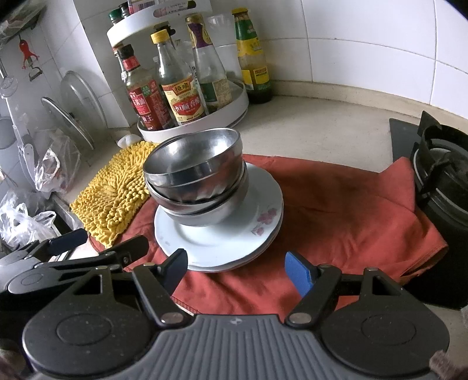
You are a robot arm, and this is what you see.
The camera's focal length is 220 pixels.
Up or down in the image: which way must the red cloth at 353,219 move to reach the round white tray at 230,115?
Answer: up
Is it left or right that the red cloth at 353,219 needs to move in order to be horizontally centred in the image?
Answer: left
Someone wants to drag the red cloth at 353,219 to the round white tray at 230,115. Do they drag it right or left in the picture?
Answer: left
The steel bowl at 195,167 stays where it is. Does the red cloth at 353,219 need to be moved left or right to reach it?
Answer: left
Is a finger opening of 21 centimetres wide enough for the steel bowl at 195,167? True or false?
Answer: True
